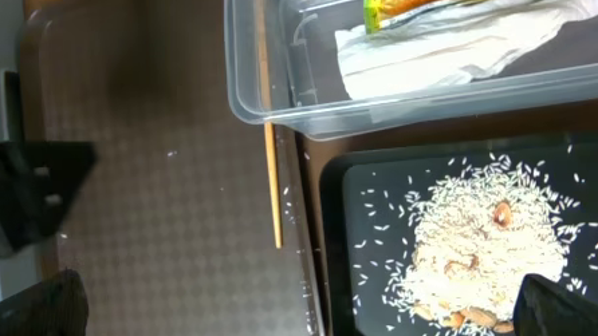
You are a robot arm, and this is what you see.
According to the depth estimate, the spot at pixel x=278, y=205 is 387 millimetres from the camera.
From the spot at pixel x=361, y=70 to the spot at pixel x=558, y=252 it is 199 millimetres.
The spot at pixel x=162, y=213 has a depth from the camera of 424 millimetres.
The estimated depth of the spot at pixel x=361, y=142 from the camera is 366 millimetres.
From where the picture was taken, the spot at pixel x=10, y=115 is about 452 millimetres away.
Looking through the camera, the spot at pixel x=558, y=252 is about 323 millimetres away.
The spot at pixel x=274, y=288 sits 389 millimetres from the camera.
